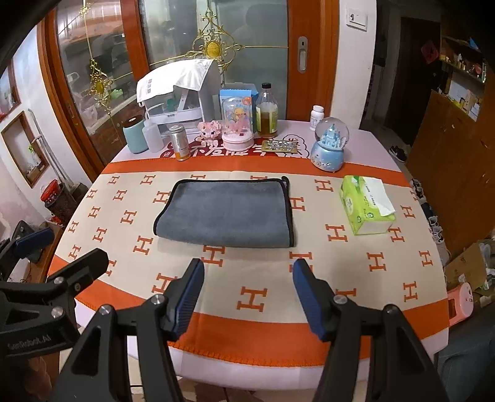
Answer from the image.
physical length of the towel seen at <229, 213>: 30.4 centimetres
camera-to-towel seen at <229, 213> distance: 41.9 centimetres
